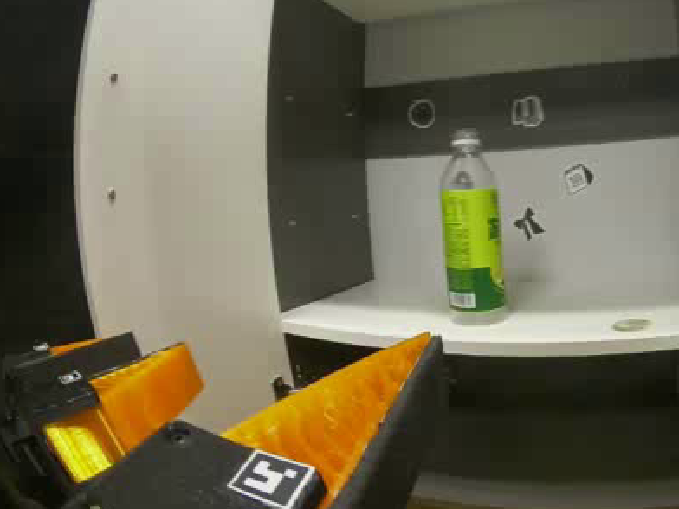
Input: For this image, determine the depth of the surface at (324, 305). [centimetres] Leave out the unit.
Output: 69.9
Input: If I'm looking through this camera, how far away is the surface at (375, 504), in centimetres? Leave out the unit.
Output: 9.7
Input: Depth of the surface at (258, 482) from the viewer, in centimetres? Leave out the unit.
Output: 8.6
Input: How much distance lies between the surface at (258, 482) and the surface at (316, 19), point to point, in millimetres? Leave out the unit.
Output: 705
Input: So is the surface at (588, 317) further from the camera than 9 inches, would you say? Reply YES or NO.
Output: YES.
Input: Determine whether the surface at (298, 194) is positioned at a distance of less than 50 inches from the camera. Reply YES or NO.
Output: YES.
